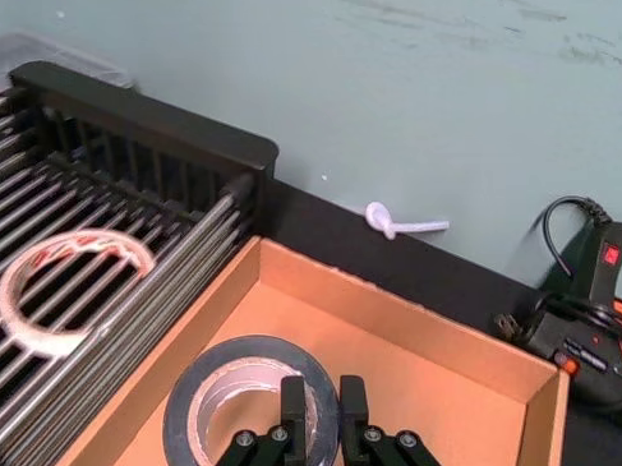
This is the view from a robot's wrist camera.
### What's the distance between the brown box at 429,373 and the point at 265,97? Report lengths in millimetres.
245

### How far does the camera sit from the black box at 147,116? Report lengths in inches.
13.0

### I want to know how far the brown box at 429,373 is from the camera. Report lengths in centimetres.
31.2

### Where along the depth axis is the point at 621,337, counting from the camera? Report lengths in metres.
0.289

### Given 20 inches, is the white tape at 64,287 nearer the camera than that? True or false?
true

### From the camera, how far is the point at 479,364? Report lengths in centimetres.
30.0

